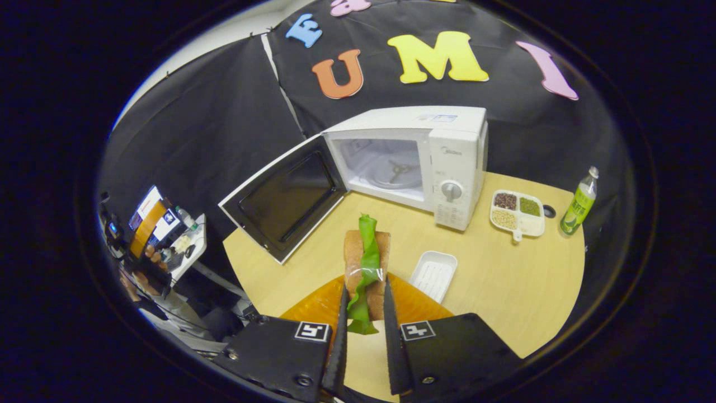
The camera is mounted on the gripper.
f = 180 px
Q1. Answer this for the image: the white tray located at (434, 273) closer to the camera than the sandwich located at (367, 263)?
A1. no

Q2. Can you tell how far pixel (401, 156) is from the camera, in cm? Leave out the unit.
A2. 65.7

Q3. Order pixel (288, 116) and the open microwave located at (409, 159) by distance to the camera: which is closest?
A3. open microwave located at (409, 159)

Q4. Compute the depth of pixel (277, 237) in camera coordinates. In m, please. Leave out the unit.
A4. 0.424

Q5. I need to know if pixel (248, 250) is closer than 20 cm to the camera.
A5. no

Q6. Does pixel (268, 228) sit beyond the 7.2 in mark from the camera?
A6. yes

